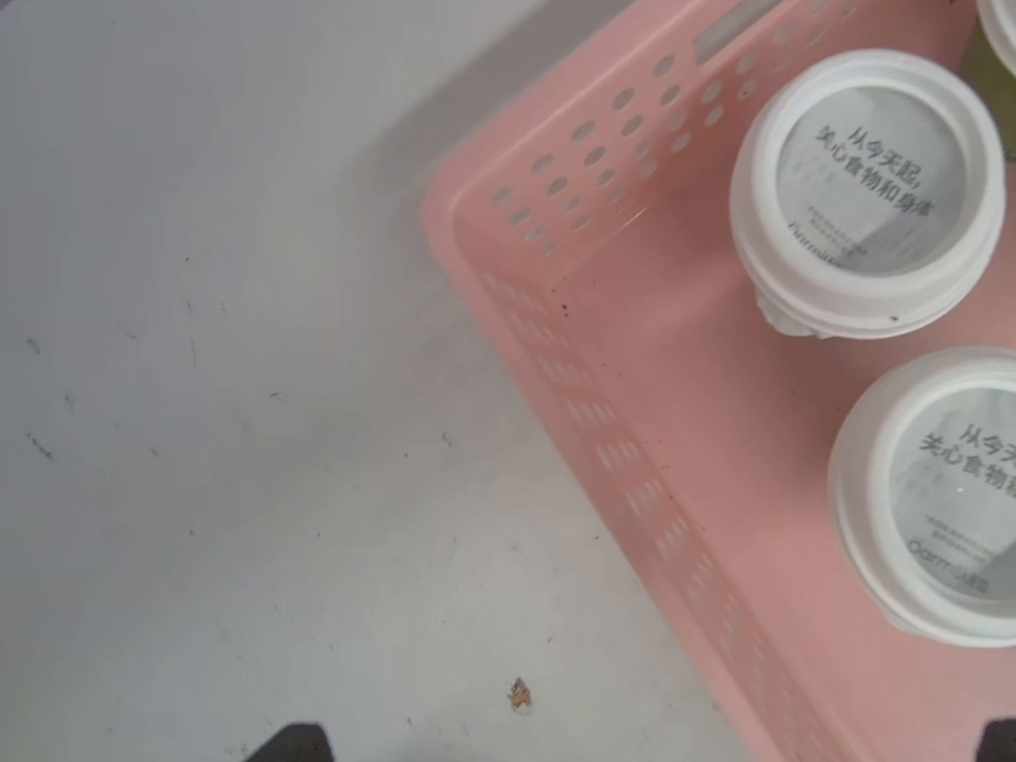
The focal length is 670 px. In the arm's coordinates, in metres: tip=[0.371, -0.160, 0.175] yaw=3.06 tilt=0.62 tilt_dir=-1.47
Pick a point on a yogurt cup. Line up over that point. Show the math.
Yogurt cup: pixel (867, 182)
Going straight down, the gripper lands at: (648, 601)
Error right in the image ≈ 0.061 m
Error up in the image ≈ 0.103 m
Image right, in the arm's axes = (cos(yaw), sin(yaw)) = (cos(3.06), sin(3.06)) = (-0.997, 0.082)
Image up, in the arm's axes = (-sin(yaw), cos(yaw)) = (-0.082, -0.997)
Move = error right × image right + error up × image up = 0.061 × (-0.997, 0.082) + 0.103 × (-0.082, -0.997) = (-0.069, -0.098) m
New position = tip + move = (0.371, -0.160) + (-0.069, -0.098) = (0.302, -0.258) m
Distance to move = √((-0.069)² + (-0.098)²) = 0.120 m
Lined up to begin with (within 0.02 m)? 0.120 ≥ 0.02, so no
